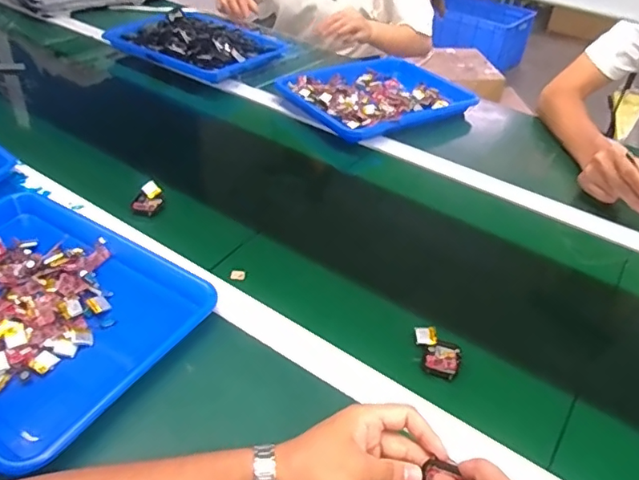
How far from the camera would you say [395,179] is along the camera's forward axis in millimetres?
902

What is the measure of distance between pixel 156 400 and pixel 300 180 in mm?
1034

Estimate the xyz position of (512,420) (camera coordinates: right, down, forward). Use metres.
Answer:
(0.183, 0.170, 0.504)

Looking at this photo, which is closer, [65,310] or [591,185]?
[65,310]

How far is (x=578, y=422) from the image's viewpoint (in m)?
0.50

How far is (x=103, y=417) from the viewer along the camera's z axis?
0.47m

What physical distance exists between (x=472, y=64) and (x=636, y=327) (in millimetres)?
1534

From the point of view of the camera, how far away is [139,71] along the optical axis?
1.10 m

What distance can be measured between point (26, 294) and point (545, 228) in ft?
2.40

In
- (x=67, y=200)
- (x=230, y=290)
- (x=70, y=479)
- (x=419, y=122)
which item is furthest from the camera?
(x=419, y=122)

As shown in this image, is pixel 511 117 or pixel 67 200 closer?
pixel 67 200

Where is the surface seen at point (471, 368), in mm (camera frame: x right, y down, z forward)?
(155, 131, 545)

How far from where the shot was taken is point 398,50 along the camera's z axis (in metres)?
1.23

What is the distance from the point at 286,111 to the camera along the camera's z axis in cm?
95.1

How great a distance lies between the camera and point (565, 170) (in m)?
0.86

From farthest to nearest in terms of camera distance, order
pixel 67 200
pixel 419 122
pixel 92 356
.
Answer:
pixel 419 122
pixel 67 200
pixel 92 356

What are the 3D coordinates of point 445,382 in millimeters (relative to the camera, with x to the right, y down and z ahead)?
(125, 142, 532)

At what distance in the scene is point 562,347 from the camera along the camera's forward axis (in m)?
1.21

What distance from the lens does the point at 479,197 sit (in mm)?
895

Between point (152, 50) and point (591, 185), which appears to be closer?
point (591, 185)

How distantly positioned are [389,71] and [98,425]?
2.805 ft

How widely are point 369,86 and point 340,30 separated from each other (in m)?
0.15

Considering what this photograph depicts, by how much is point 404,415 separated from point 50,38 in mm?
1248
